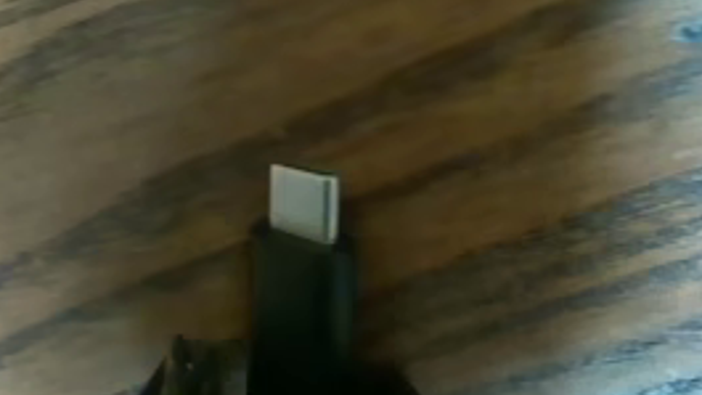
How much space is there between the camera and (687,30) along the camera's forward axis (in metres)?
0.083

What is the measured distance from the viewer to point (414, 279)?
9.5 cm

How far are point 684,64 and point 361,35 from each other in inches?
1.25

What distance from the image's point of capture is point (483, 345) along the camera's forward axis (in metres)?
0.097

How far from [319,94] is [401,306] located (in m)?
0.025

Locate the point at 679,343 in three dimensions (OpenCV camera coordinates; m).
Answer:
(0.034, 0.015, 0.094)

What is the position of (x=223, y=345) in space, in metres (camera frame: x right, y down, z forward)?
(-0.015, 0.017, 0.101)

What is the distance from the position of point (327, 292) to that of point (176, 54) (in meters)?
0.030

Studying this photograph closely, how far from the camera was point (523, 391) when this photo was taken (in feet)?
0.322

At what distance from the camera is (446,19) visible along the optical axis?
86 mm

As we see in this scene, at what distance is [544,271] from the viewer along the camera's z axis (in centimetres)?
9.3

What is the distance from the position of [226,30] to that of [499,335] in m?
0.044

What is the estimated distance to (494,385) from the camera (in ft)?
0.322

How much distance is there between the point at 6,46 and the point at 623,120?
66 mm

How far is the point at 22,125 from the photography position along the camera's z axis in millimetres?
95

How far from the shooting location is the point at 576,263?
0.303ft

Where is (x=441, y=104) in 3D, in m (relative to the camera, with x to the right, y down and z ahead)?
(0.009, -0.010, 0.088)

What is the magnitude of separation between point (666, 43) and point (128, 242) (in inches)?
2.40
